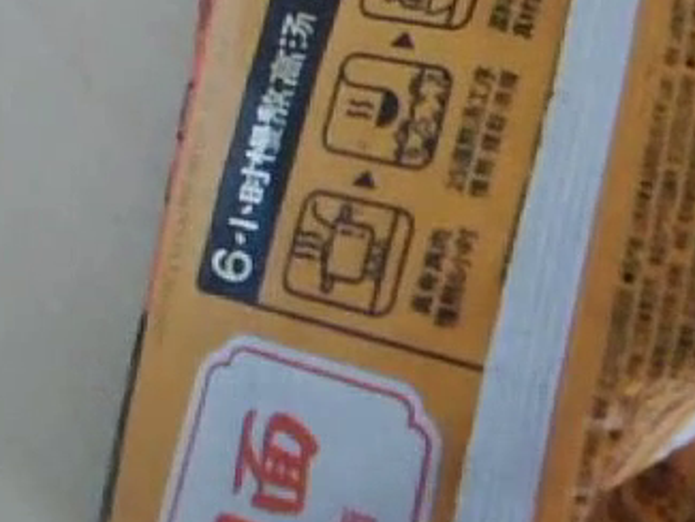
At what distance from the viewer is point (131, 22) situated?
0.194m

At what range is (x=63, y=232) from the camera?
0.196 metres

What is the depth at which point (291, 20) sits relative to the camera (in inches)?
6.16

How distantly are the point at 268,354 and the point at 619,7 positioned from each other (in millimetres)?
69

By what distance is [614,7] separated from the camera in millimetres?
146

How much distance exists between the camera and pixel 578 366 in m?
0.134

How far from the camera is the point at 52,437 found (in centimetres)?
19.9

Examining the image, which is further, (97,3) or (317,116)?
(97,3)

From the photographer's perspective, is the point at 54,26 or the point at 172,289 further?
the point at 54,26

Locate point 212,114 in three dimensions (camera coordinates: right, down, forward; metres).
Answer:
(-0.021, -0.022, 0.161)

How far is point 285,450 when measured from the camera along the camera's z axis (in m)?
0.146

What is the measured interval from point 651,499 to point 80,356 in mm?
104

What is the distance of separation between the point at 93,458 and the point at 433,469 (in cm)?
8.4

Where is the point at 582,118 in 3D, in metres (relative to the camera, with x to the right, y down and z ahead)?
(0.032, -0.019, 0.141)

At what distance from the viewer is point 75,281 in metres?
0.197

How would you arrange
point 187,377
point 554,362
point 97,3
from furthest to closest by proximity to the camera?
point 97,3
point 187,377
point 554,362

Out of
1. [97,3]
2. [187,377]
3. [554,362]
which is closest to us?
[554,362]

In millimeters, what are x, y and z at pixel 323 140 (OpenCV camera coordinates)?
(-3, -17, 151)

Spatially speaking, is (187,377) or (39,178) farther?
(39,178)

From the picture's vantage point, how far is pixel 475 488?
13.6 centimetres

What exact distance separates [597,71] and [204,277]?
0.210 ft

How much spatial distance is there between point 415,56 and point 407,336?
0.040m

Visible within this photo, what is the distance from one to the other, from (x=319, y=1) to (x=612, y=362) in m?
0.067
